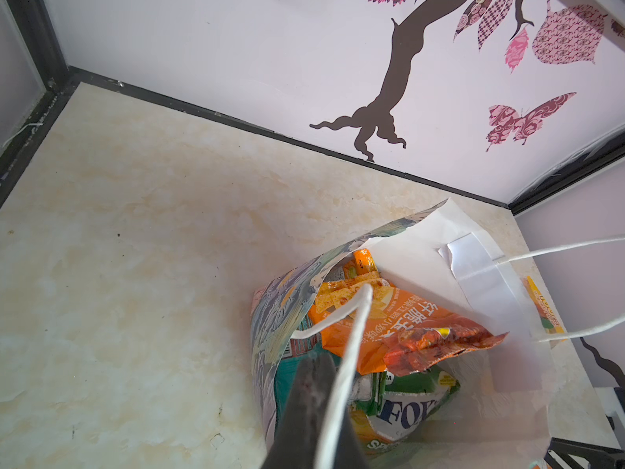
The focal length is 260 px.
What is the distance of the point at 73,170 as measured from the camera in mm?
373

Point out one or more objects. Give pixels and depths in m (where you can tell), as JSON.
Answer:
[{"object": "orange snack", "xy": [401, 325], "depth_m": 0.218}, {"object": "white cord handle", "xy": [350, 352]}]

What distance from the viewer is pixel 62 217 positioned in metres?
0.344

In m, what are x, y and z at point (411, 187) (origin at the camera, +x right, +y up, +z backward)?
(0.255, 0.116, -0.675)

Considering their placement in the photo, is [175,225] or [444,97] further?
[444,97]

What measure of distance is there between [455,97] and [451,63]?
0.081 meters

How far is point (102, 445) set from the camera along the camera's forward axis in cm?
27.8

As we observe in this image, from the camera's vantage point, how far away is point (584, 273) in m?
0.698

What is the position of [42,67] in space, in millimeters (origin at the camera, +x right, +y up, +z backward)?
(-443, 256, -420)

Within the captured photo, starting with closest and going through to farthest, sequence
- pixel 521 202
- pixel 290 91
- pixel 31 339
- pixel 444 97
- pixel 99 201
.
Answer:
1. pixel 31 339
2. pixel 99 201
3. pixel 290 91
4. pixel 444 97
5. pixel 521 202

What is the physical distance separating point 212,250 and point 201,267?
30mm

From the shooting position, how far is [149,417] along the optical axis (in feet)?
0.987

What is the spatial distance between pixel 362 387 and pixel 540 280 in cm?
78.8

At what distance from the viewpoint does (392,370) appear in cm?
16.7

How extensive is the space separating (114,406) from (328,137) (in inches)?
22.25

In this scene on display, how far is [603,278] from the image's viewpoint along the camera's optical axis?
2.184 feet

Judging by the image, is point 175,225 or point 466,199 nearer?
point 175,225

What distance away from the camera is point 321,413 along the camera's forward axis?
0.069 m
